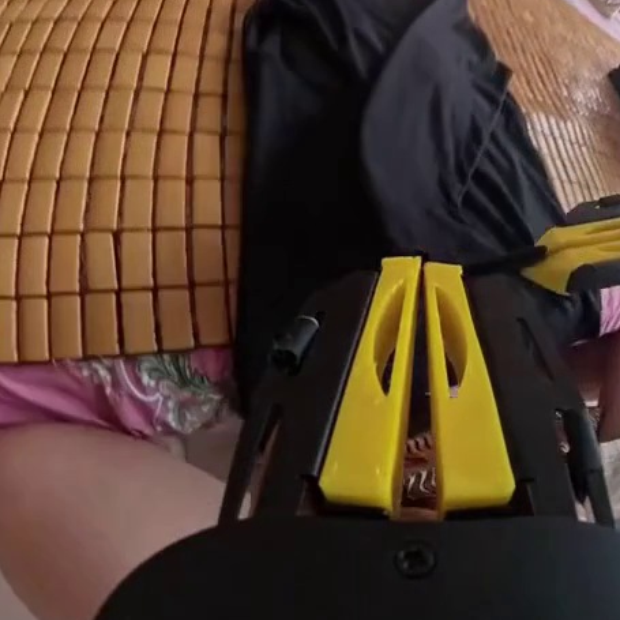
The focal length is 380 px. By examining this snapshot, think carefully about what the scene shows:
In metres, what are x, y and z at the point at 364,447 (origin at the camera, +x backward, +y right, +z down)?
(-0.071, 0.009, 0.026)

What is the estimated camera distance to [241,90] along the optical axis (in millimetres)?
292

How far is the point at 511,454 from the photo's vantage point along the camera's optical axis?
0.06m

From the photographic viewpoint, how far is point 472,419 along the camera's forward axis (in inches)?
2.76

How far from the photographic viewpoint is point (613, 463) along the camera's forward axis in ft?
0.94

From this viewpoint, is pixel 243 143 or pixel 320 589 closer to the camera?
pixel 320 589

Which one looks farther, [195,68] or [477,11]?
[477,11]

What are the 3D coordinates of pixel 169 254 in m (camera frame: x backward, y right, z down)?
(-0.251, -0.094, -0.034)

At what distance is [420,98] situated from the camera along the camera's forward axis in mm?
323

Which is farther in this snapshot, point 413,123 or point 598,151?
point 598,151

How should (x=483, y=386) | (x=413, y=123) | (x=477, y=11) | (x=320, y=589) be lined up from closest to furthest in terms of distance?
1. (x=320, y=589)
2. (x=483, y=386)
3. (x=413, y=123)
4. (x=477, y=11)

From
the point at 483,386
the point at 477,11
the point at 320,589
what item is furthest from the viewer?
the point at 477,11

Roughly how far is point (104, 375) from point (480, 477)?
0.23 m

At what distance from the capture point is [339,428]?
7.5 centimetres

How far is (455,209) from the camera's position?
1.071 ft

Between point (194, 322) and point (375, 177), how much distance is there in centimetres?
17.6

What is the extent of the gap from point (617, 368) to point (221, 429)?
19.70 inches

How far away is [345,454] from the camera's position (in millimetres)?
71

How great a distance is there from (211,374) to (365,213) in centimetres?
16.3

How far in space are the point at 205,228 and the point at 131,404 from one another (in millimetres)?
124

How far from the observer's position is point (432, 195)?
32.2 centimetres

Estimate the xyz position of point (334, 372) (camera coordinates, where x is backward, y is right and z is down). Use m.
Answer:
(-0.085, 0.005, 0.014)

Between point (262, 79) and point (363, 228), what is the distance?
5.88 inches
